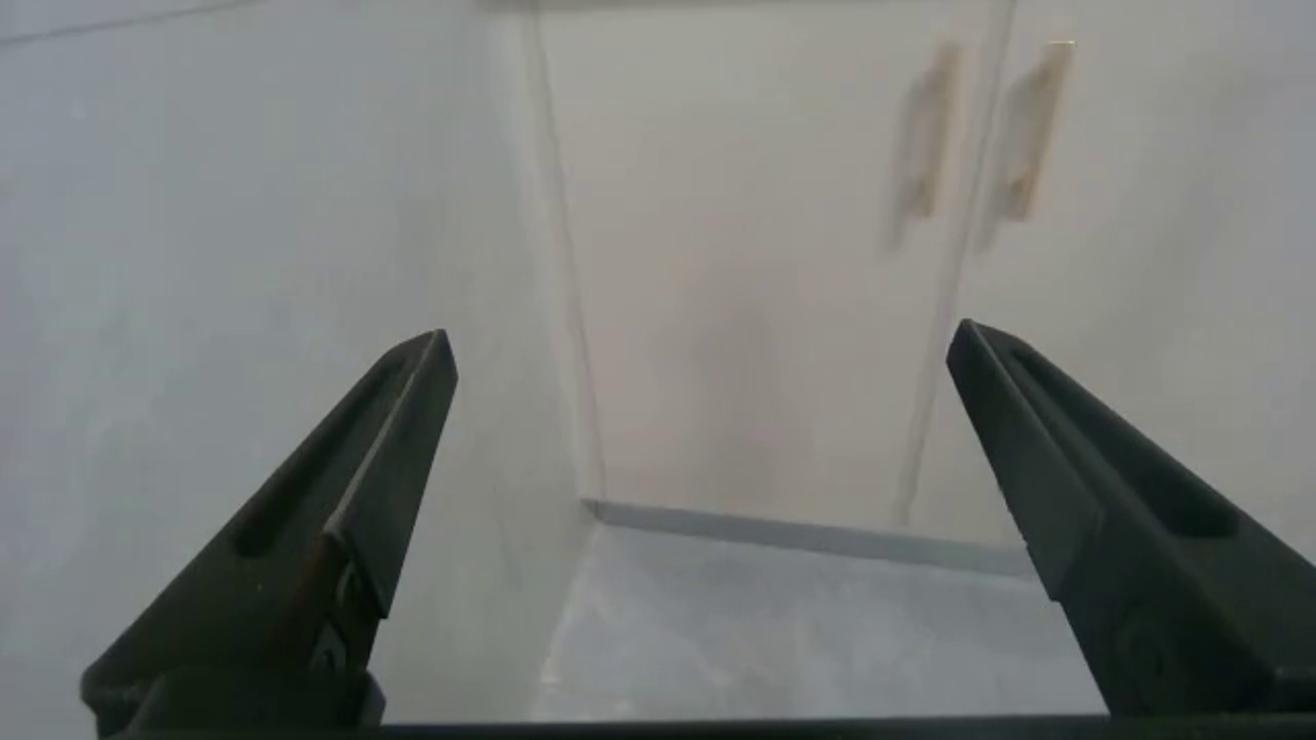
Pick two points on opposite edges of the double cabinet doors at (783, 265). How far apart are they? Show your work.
Real span ≈ 35.4 cm
Edge pixels: (576, 265), (944, 265)
Span in pixels = 944 - 576 = 368 px
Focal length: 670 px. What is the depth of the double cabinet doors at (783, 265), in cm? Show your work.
Depth = focal length × real span / span in pixels = 670 × 35.4 / 368 = 64.5 cm
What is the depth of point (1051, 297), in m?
0.607
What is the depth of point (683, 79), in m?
0.565
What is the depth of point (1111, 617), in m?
0.088
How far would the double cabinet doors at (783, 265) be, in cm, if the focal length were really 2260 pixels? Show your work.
Depth = focal length × real span / span in pixels = 2260 × 35.4 / 368 = 217.4 cm
